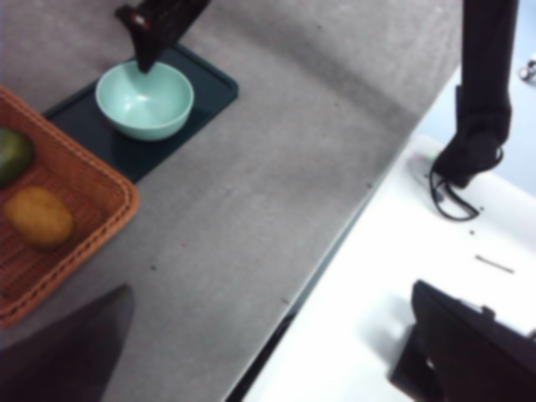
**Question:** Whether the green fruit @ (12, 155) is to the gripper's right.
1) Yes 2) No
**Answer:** 2

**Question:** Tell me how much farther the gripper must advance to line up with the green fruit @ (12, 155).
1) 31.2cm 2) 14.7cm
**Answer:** 1

